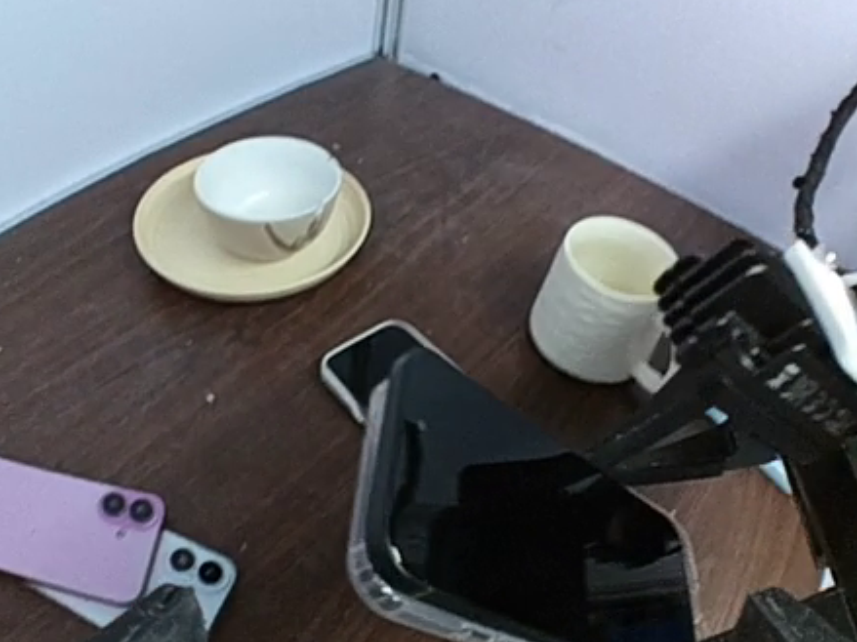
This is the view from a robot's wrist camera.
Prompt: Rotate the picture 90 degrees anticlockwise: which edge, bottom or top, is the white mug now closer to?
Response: top

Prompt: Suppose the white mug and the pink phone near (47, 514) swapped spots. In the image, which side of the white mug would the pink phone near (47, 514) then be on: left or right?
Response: right

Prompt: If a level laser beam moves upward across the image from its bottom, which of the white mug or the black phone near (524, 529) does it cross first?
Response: the black phone

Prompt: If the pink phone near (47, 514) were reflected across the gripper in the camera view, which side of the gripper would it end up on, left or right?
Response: right

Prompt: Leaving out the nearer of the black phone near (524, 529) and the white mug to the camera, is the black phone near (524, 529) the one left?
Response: no

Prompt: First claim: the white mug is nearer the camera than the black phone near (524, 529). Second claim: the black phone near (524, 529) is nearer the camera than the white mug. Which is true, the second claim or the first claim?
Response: the second claim

